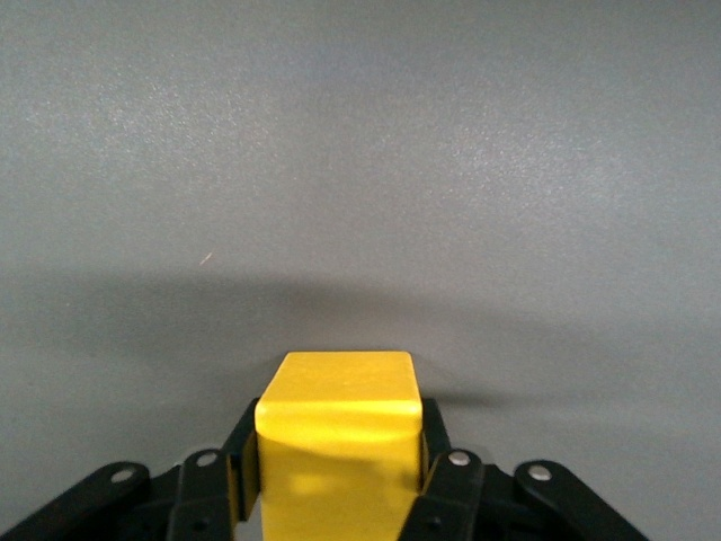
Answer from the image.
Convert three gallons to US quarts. Three US gallons is 12 quarts.
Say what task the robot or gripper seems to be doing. It seems to be gripping a yellow block, either to pick it up or to put it down.
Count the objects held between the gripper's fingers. The gripper is holding one object.
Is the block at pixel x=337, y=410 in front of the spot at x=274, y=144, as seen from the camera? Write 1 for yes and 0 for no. 1
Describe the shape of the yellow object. A rectangular block with slightly rounded edges
